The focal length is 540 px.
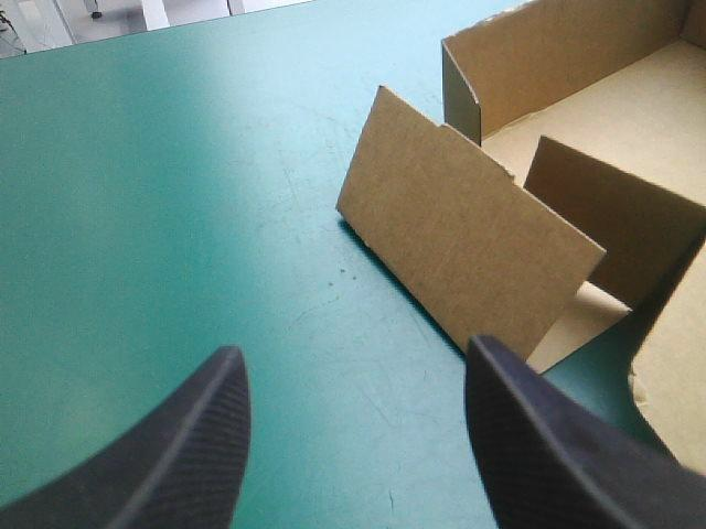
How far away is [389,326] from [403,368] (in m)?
0.031

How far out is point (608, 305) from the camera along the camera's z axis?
1.145 feet

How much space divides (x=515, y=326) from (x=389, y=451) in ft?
0.317

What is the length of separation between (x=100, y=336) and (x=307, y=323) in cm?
13.6

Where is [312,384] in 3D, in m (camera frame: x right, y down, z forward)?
(-0.022, 0.088, 0.327)

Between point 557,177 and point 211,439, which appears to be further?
point 557,177

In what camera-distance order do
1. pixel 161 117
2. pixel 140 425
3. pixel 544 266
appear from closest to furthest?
pixel 140 425, pixel 544 266, pixel 161 117

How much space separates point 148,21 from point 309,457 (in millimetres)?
2958

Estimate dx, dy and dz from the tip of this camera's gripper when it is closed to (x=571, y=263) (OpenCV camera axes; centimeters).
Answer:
(10.9, -1.8, 15.2)

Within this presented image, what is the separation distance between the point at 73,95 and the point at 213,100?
15.1 cm

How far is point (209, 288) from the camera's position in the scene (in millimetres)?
384

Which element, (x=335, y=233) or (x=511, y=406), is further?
(x=335, y=233)

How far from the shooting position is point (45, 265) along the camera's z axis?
1.341ft

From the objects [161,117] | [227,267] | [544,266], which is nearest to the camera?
[544,266]

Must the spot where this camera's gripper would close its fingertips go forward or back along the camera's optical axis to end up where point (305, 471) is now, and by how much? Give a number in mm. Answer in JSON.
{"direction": "forward", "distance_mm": 173}

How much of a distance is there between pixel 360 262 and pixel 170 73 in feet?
1.142

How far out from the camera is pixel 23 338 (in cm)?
36.4

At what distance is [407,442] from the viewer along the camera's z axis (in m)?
0.299

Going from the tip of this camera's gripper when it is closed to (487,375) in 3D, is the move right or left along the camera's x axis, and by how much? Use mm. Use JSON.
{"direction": "right", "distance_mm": 24}

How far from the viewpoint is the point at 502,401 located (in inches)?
3.67

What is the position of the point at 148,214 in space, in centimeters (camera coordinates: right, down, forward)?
(-16.2, -1.9, 44.1)

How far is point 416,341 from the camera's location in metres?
0.343

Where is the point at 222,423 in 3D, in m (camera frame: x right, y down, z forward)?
(-0.023, 0.033, 0.098)

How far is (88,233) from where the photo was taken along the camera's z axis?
429mm

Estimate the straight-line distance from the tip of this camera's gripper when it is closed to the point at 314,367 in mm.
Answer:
221

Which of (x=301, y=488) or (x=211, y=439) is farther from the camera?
(x=301, y=488)

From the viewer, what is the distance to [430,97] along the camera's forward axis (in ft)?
1.735
